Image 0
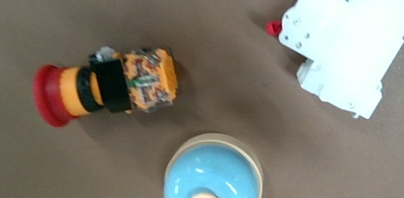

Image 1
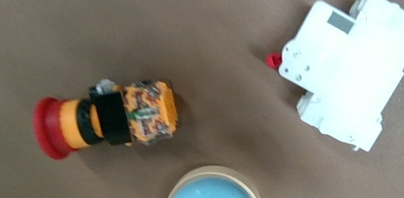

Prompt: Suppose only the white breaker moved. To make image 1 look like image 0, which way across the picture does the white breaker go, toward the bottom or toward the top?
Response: toward the top

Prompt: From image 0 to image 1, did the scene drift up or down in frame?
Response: down

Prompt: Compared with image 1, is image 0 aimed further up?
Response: no

